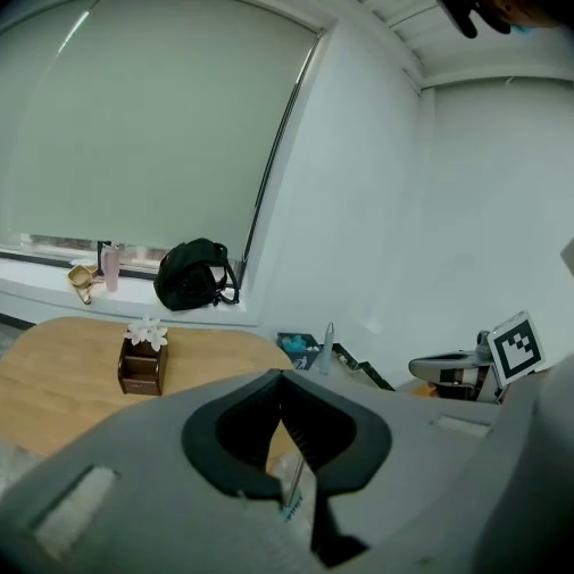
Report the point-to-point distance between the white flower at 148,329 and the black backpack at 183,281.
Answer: approx. 41.7 centimeters
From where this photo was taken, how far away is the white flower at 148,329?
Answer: approx. 37.8 centimeters
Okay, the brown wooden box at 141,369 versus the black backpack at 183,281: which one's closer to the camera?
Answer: the brown wooden box
